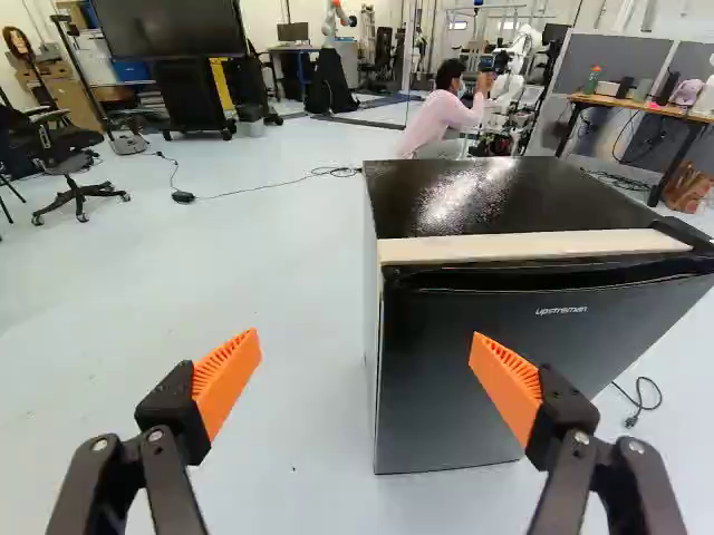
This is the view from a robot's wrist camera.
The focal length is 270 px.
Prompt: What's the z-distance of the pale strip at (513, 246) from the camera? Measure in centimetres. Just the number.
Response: 34.5

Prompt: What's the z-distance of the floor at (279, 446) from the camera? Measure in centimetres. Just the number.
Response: 85.0

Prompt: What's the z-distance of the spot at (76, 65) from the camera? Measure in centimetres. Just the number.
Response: 236.2

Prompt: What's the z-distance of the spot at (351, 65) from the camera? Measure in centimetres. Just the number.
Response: 584.9

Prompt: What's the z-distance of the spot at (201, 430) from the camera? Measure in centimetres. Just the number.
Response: 11.6

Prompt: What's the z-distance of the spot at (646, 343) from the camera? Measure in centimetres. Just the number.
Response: 42.9

